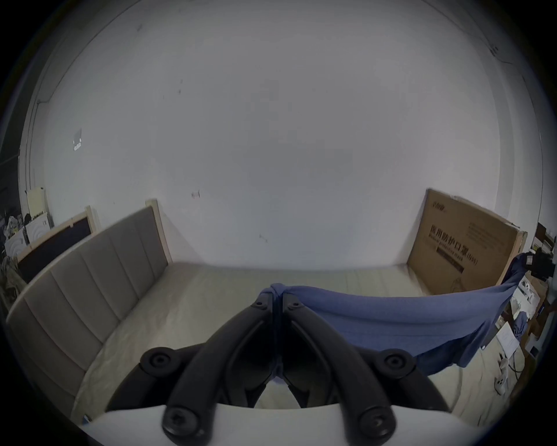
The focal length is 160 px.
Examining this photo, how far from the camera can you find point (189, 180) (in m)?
0.71

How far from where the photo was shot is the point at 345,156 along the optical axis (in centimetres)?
65.8

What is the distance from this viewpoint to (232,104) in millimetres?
586

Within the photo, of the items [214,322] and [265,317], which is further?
[214,322]

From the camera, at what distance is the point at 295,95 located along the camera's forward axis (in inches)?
22.30

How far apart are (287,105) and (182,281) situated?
0.96 metres

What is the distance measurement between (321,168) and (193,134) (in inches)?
24.12

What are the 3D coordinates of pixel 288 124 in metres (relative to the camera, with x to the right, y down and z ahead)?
(0.040, -0.420, 0.619)

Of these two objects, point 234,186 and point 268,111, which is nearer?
point 268,111

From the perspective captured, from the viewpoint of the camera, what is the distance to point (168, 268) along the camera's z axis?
79.4cm

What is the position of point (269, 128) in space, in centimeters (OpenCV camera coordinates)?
(-3.9, -40.4, 62.7)

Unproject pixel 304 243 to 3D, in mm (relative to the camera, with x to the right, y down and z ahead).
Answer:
(128, 100, 819)

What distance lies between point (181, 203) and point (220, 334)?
857 mm

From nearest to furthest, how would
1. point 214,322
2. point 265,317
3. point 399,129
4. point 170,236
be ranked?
point 265,317
point 214,322
point 399,129
point 170,236

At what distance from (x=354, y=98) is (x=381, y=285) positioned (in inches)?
35.52

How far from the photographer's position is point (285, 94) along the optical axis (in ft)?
1.86

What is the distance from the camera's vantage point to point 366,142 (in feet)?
2.06

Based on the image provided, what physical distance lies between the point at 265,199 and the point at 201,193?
31.9 centimetres

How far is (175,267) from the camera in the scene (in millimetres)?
804

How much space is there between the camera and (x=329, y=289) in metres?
0.70

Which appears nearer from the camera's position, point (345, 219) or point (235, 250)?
point (345, 219)

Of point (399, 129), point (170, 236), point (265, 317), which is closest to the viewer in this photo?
point (265, 317)

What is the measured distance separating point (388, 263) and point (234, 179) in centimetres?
99.4
